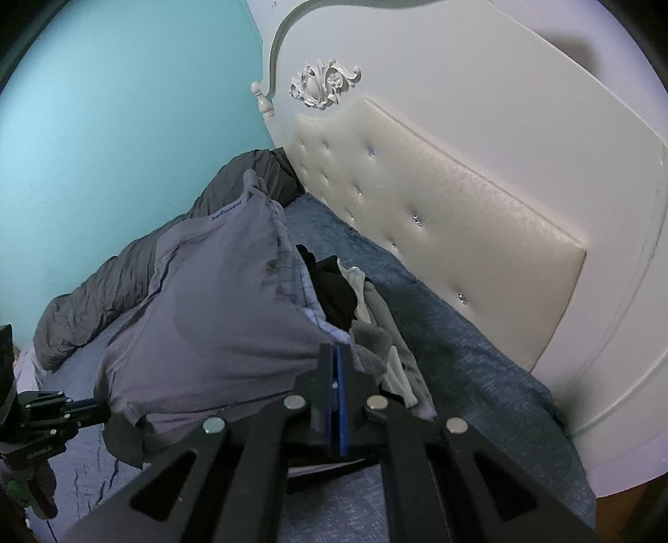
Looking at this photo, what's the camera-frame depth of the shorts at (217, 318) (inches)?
Roughly 5.6 in.
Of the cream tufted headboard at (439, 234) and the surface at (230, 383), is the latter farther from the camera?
no
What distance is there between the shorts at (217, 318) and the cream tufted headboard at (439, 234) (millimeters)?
About 302 mm apart.
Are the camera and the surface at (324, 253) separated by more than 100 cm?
no
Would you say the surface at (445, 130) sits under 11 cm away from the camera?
no
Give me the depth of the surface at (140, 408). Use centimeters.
Approximately 13.4 cm.
